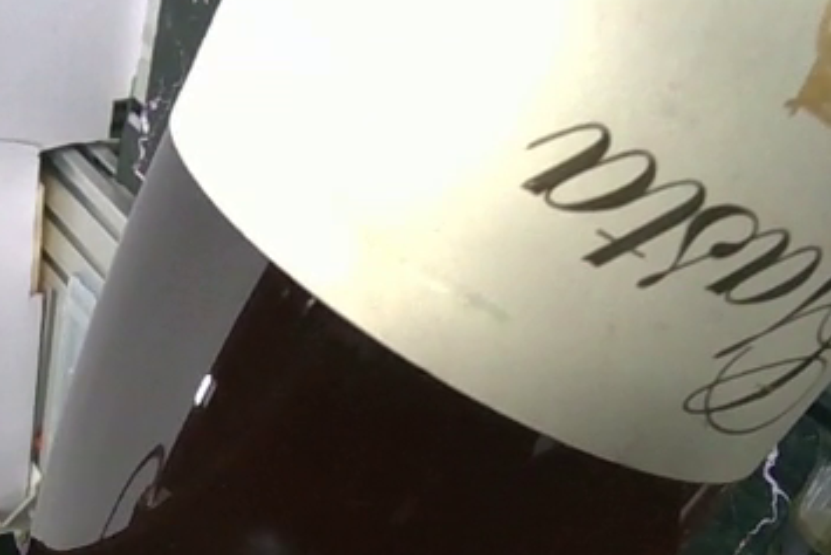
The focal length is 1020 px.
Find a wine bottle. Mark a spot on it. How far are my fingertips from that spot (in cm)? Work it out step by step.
Where the fingertips would meet: at (300, 552), depth ≈ 14.9 cm
Wine bottle: at (619, 97), depth ≈ 7.0 cm
Forward = object depth − fingertip depth = 7.0 − 14.9 = -7.9 cm
Right of the fingertips ≈ 2.3 cm
Down from the fingertips ≈ -4.1 cm
Straight-line distance = √(forward² + right² + down²) = √((-7.9)² + 2.3² + (-4.1)²) = 9.2 cm
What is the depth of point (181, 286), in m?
0.09
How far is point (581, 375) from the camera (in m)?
0.08
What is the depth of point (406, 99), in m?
0.07
